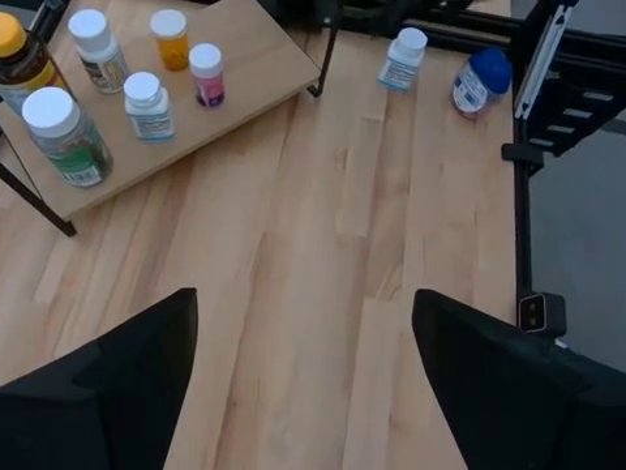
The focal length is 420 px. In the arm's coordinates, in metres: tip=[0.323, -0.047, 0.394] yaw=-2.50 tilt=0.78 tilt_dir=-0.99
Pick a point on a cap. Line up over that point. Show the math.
Cap: at (50, 106)
Where the gripper would land: (263, 405)
Gap right in the image ≈ -0.218 m
Gap up in the image ≈ 0.264 m
Image right, in the arm's axes = (cos(yaw), sin(yaw)) = (cos(-2.50), sin(-2.50)) = (-0.801, -0.598)
Image up, in the arm's axes = (-sin(yaw), cos(yaw)) = (0.598, -0.801)
Move = gap right × image right + gap up × image up = -0.218 × (-0.801, -0.598) + 0.264 × (0.598, -0.801) = (0.332, -0.081) m
Goal = tip + move = (0.323, -0.047) + (0.332, -0.081) = (0.655, -0.128) m
Length of the move = √(0.332² + (-0.081)²) = 0.342 m
Lined up already (within 0.02 m)? 0.342 ≥ 0.02, so no
